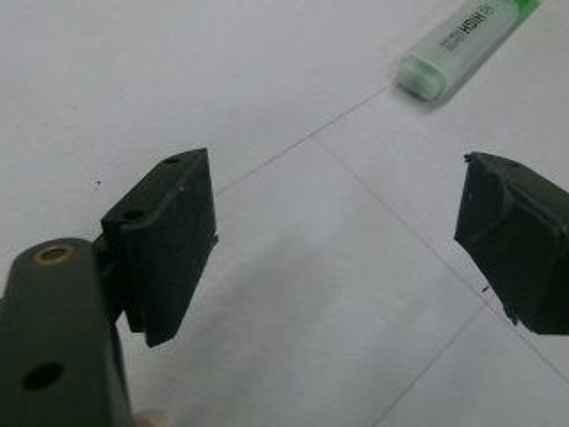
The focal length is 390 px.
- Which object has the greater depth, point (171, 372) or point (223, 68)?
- Point (223, 68) is the more distant one.
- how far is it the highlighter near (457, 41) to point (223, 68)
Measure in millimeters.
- Best guess: 108 mm.
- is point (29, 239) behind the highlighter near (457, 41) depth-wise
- No
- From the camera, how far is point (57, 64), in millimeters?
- Depth: 179 mm.
